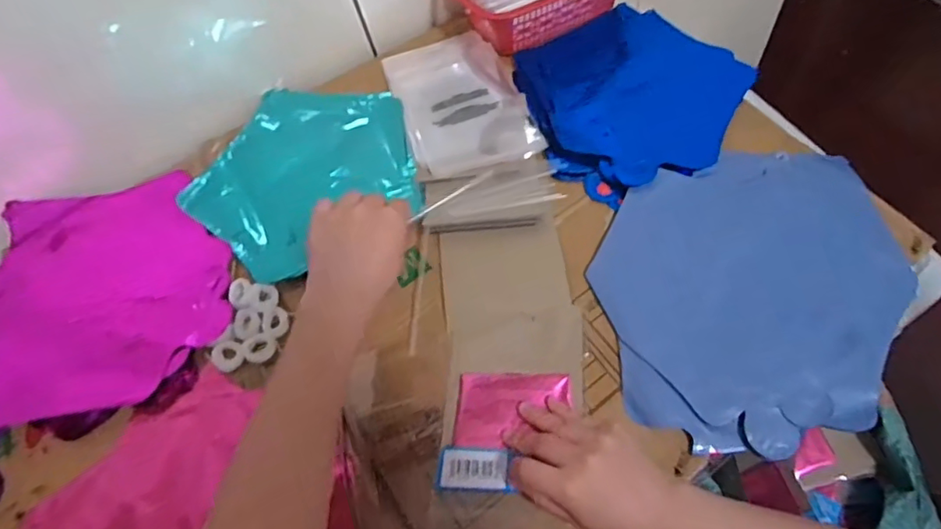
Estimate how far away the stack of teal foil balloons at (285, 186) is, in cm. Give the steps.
Opposite edges: (188, 215), (400, 101)
Real size ≈ 25.2 cm
Size in pixels = √((400 − 188)² + (215 − 101)²) = 241 px
Focal length ≈ 560 px
Distance = focal length × real size ÷ size in pixels = 560 × 25.2 ÷ 241 = 58.6 cm
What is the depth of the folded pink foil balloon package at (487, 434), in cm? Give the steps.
Opposite edges: (437, 488), (569, 376)
Real size ≈ 14.0 cm
Size in pixels = √((569 − 437)² + (488 − 376)²) = 173 px
Distance = focal length × real size ÷ size in pixels = 560 × 14.0 ÷ 173 = 45.3 cm
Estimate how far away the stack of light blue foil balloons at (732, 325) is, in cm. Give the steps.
Opposite edges: (586, 276), (917, 276)
Real size ≈ 30.5 cm
Size in pixels = 917 − 586 = 331 px
Distance = focal length × real size ÷ size in pixels = 560 × 30.5 ÷ 331 = 51.6 cm
